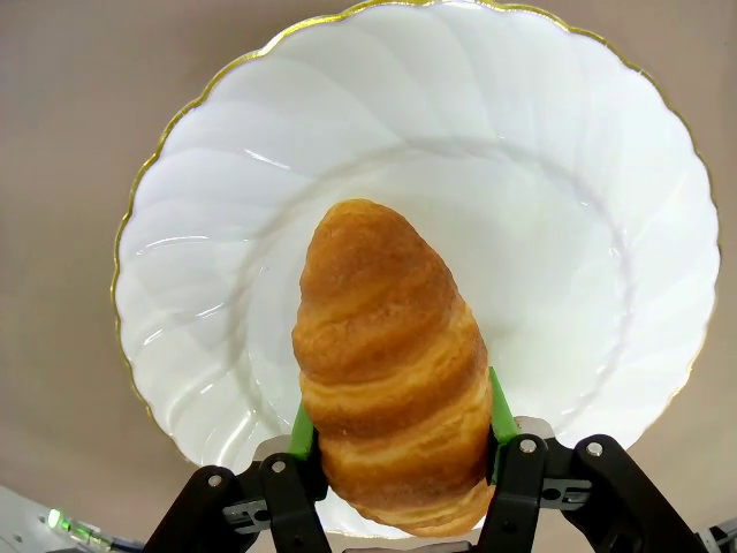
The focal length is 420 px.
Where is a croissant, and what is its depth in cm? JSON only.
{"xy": [393, 368], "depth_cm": 10.2}
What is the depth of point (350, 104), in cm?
9.7
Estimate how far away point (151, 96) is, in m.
0.103
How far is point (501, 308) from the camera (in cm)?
13.3
